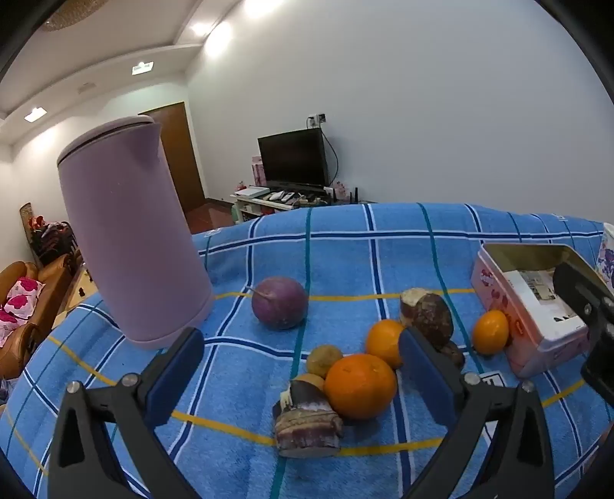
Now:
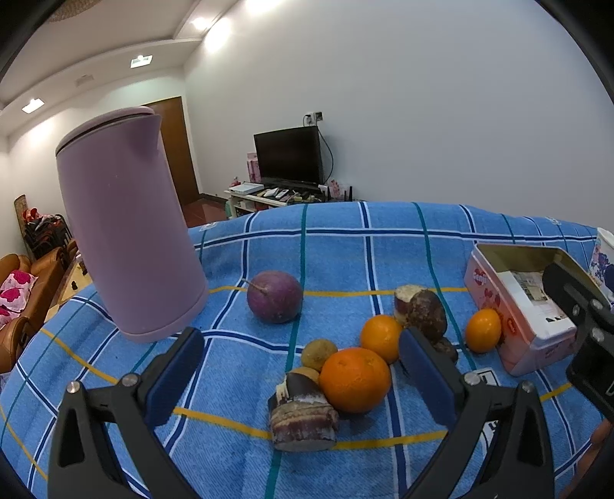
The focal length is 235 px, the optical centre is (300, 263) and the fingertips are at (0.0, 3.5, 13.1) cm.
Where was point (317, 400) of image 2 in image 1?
[321, 408]
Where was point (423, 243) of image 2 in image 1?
[428, 245]
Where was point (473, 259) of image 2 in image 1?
[479, 259]
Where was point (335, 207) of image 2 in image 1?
[340, 210]
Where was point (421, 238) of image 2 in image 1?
[427, 239]
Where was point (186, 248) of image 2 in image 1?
[190, 254]
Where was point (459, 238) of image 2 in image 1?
[465, 239]
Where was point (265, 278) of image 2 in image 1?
[269, 285]
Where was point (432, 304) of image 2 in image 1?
[438, 308]
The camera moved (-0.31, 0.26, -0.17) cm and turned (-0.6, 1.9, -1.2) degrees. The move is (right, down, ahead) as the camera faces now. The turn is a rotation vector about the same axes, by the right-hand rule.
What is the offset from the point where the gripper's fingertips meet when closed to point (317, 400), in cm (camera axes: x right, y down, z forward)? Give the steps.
In image 1: (321, 408)
Lens distortion: too large to triangulate
Depth by eye: about 11.7 cm
Right of the camera: about 1.0 cm
Down from the camera: about 7.8 cm
Offset = (right, down, depth) - fingertips = (1.0, 7.8, 11.7) - (0.0, 3.5, 13.1) = (1.0, 4.3, -1.4) cm
Would the fingertips close on that exact spot? no
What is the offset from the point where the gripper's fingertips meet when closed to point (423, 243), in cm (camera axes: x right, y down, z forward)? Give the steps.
In image 1: (428, 245)
Lens distortion: too large to triangulate
Depth by eye: about 26.2 cm
Right of the camera: about 15.2 cm
Down from the camera: about -2.4 cm
Offset = (right, down, depth) - fingertips = (15.2, -2.4, 26.2) - (0.0, 3.5, 13.1) = (15.2, -5.9, 13.1) cm
Would the fingertips close on that exact spot? no
